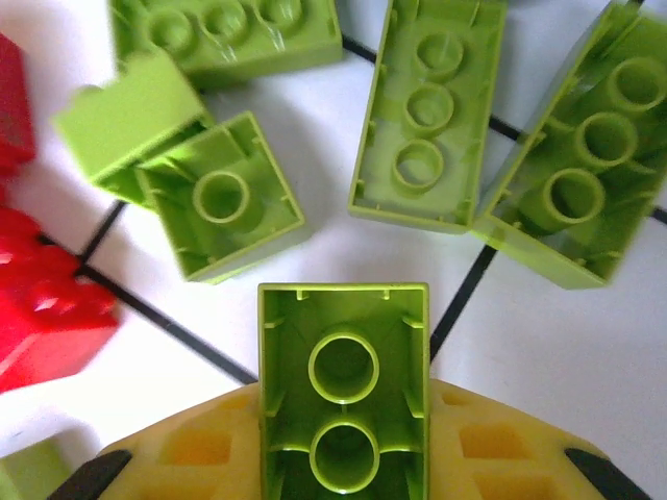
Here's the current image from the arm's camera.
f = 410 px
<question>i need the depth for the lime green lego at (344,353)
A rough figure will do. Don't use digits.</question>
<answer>Six centimetres</answer>
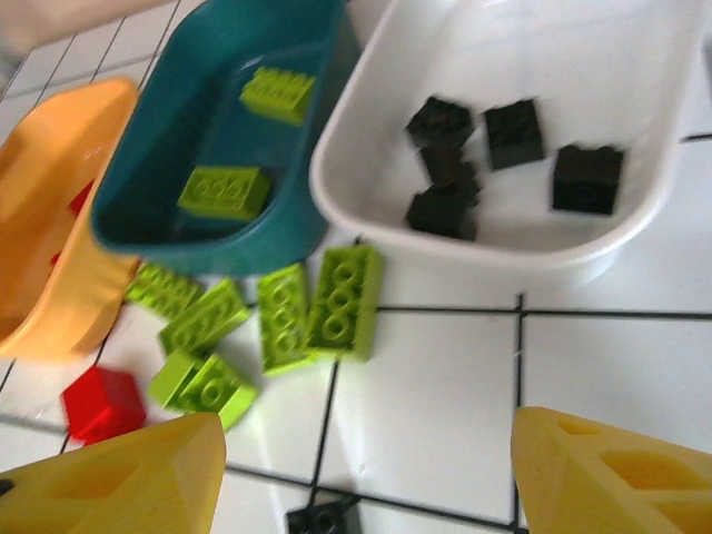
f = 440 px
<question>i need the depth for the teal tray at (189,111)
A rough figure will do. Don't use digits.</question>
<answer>Thirty-seven centimetres</answer>
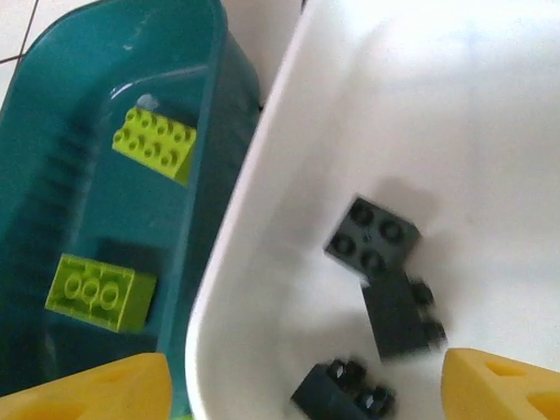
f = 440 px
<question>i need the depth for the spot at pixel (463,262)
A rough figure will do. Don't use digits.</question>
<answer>Nineteen centimetres</answer>
